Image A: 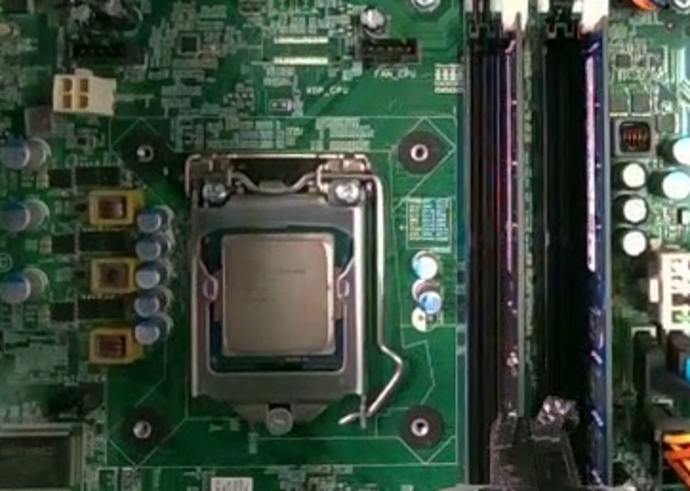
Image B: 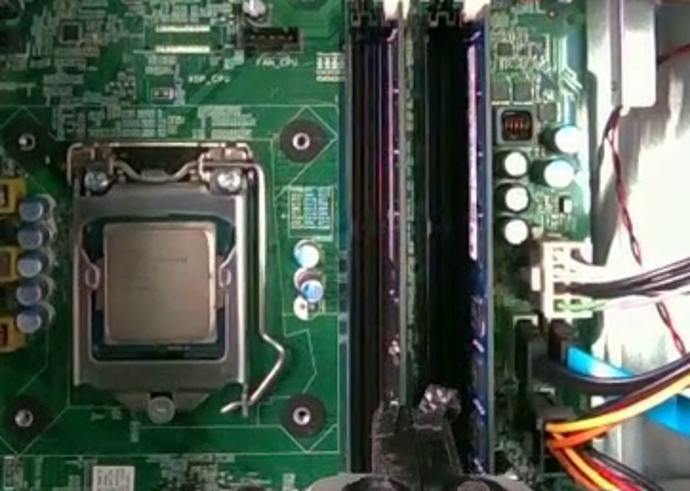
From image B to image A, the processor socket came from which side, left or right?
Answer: left
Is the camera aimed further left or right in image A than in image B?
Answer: left
